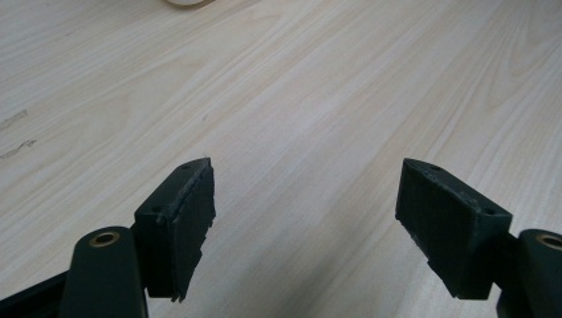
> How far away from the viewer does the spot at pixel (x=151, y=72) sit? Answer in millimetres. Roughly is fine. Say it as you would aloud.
one hundred ninety-nine millimetres
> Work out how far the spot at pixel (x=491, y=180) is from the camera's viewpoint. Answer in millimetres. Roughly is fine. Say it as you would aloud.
one hundred fifty-six millimetres
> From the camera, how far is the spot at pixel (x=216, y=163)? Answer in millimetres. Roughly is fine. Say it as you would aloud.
one hundred sixty-two millimetres
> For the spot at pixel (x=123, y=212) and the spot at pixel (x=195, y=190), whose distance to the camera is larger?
the spot at pixel (x=123, y=212)
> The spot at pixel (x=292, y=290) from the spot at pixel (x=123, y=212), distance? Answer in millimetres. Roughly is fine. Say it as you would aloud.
ninety-three millimetres
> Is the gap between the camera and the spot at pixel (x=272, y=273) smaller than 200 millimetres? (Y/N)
Y
